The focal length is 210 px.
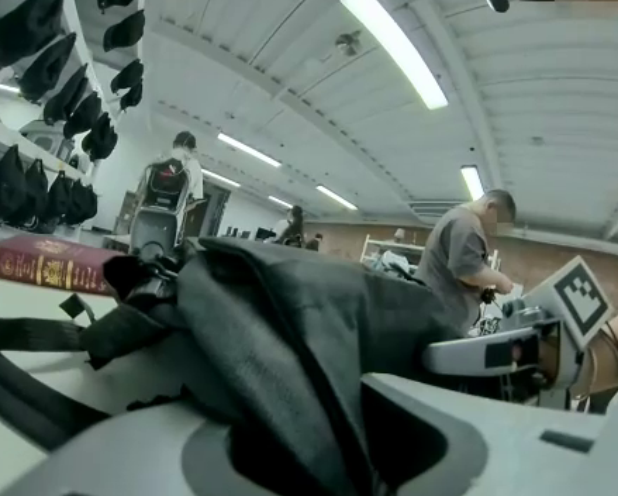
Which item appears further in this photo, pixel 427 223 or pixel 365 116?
pixel 427 223

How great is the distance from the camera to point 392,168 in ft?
11.245

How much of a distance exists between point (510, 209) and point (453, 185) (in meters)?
2.842

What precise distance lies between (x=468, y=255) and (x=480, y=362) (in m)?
0.812

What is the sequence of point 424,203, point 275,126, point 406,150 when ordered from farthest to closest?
point 424,203 > point 275,126 > point 406,150

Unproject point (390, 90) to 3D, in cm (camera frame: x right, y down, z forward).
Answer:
(81.1, -170.9, 191.5)

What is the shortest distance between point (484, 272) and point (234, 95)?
11.835 ft

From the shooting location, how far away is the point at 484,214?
0.863 meters

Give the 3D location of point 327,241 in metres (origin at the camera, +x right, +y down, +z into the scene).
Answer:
(0.446, -0.161, 5.226)

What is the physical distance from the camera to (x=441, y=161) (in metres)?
2.687

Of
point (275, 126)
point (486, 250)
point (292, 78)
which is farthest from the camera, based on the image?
point (275, 126)

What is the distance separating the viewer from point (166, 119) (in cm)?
337.8

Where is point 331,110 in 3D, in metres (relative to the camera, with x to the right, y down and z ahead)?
(0.253, -1.824, 2.578)

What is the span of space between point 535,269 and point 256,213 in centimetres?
625.5

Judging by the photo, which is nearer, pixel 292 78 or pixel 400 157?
pixel 292 78

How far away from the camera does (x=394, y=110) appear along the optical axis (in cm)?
217.3

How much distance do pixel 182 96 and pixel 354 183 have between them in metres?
3.652

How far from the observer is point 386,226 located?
4465 mm

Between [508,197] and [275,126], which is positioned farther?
[275,126]

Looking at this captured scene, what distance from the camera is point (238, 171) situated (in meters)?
5.373

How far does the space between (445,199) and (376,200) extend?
150.8cm

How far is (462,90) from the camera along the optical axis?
129.7 centimetres

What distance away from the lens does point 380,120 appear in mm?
2441
